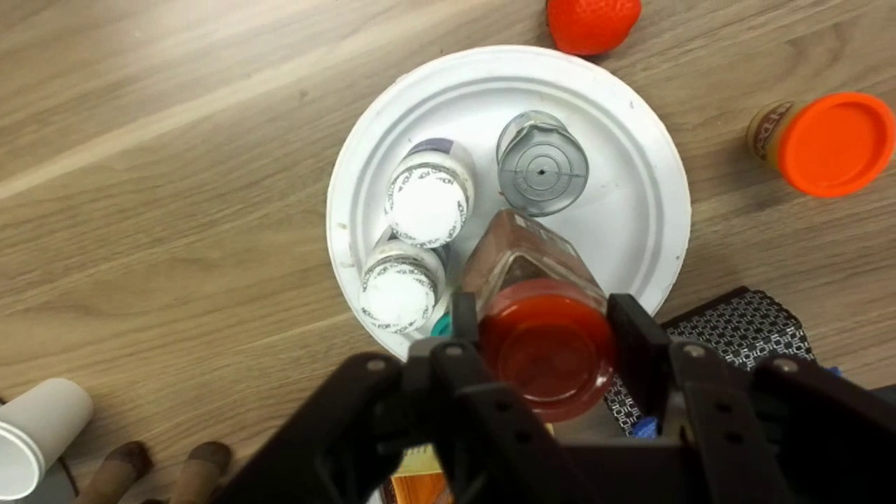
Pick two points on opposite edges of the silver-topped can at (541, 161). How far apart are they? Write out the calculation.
True size ~ 4.3 cm
Edge pixels: (501, 190), (575, 138)
Size in the image = sqrt((575 - 501)**2 + (190 - 138)**2) = 90 px
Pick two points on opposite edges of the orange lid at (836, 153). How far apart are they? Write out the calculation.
True size ~ 5.0 cm
Edge pixels: (836, 94), (836, 196)
Size in the image = 196 - 94 = 102 px
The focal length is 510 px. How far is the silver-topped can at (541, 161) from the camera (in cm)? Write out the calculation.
Distance = focal length * true size / size in the image = 510 * 4.3 / 90 = 24.4 cm
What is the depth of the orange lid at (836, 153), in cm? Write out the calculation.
Distance = focal length * true size / size in the image = 510 * 5.0 / 102 = 25.0 cm
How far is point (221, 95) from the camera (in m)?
0.314
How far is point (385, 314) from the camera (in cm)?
26.2
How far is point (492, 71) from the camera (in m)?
0.280
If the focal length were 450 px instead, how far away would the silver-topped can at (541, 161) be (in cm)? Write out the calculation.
Distance = focal length * true size / size in the image = 450 * 4.3 / 90 = 21.5 cm
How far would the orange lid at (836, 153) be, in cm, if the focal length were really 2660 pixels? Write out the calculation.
Distance = focal length * true size / size in the image = 2660 * 5.0 / 102 = 130.4 cm
